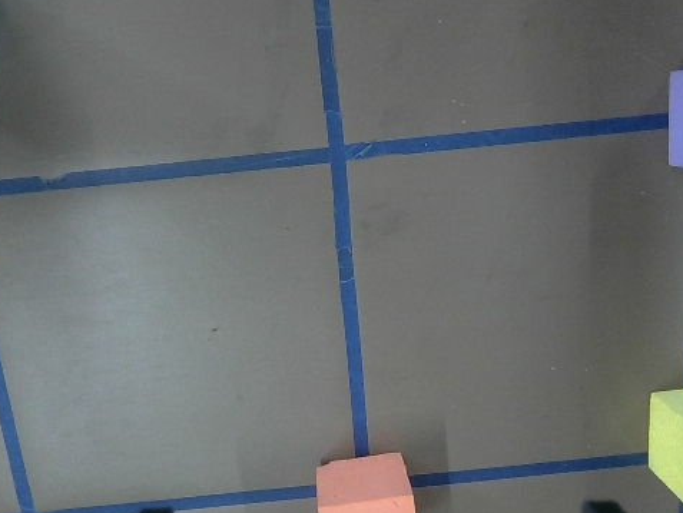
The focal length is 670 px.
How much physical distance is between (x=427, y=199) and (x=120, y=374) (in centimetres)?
24.0

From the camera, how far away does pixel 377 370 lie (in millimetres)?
460

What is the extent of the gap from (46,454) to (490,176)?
0.362 meters

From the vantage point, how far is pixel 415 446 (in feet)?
1.554

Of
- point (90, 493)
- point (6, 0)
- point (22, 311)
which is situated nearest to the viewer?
point (6, 0)

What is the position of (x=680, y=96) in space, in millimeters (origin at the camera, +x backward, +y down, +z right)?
(-419, -98, 209)

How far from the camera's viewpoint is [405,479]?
17.19 inches

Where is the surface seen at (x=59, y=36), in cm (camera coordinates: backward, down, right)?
(-40.7, -13.4, -17.2)

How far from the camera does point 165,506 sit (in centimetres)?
47.5

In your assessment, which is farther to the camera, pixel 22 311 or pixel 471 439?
pixel 471 439

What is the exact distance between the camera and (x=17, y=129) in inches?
16.42

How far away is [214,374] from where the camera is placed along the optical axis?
45.6 cm

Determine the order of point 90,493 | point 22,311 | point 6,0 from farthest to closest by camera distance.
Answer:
1. point 90,493
2. point 22,311
3. point 6,0

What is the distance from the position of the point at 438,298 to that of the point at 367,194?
0.284ft

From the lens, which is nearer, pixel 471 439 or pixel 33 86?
pixel 33 86

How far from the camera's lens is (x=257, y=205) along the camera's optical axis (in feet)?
1.422

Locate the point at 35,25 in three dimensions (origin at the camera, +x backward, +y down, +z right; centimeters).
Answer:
(-40.5, -14.1, -18.7)

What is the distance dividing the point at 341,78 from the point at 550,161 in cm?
14.5

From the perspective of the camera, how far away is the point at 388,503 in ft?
1.363

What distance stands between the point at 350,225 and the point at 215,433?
0.575 ft

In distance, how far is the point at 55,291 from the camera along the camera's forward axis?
17.29 inches

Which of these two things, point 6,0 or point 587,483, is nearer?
point 6,0

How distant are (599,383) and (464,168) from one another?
0.181 m
